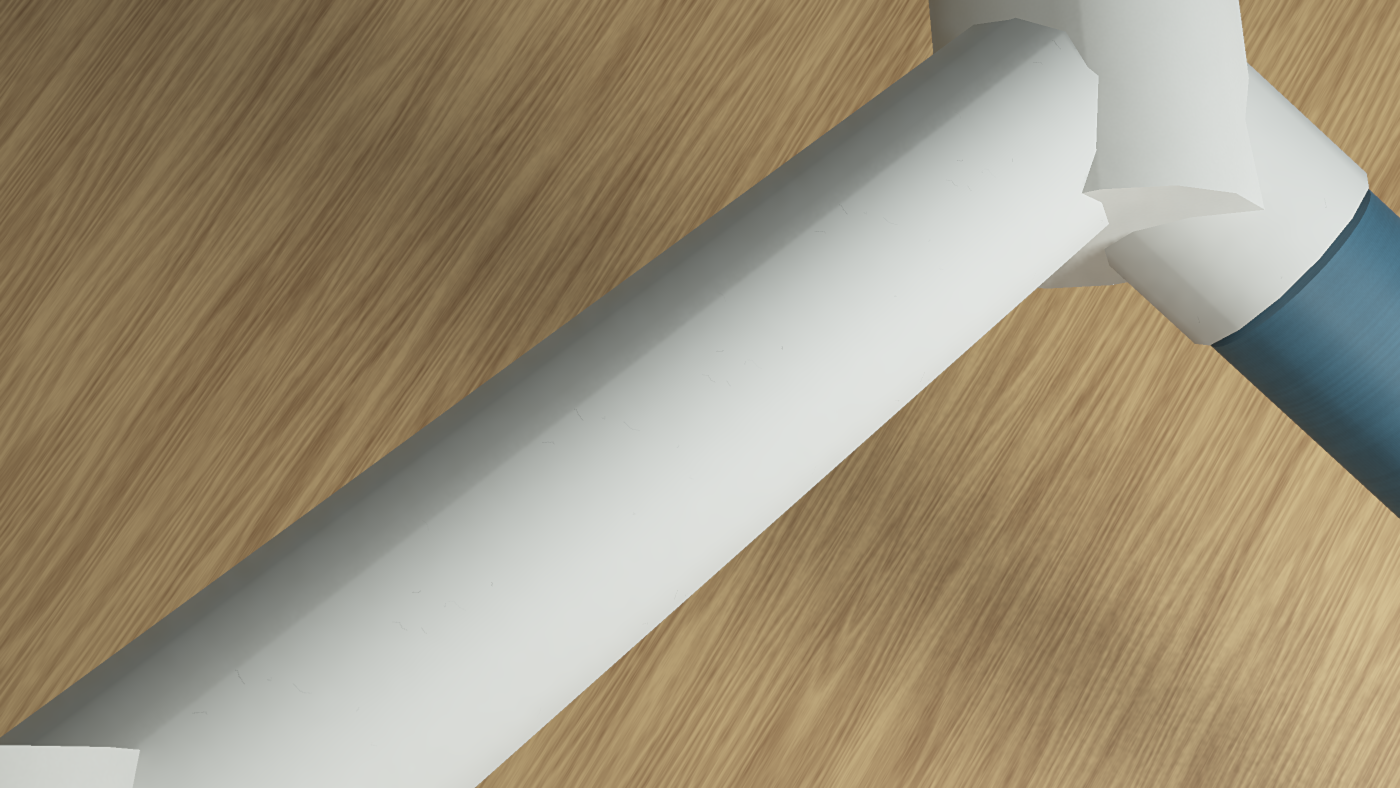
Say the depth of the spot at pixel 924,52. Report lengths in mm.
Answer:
806
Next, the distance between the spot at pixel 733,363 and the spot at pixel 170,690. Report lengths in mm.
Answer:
130
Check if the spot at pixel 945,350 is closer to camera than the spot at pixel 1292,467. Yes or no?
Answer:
Yes.
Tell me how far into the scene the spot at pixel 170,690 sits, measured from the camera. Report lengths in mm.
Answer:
321
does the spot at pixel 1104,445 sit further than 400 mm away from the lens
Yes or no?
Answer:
Yes.
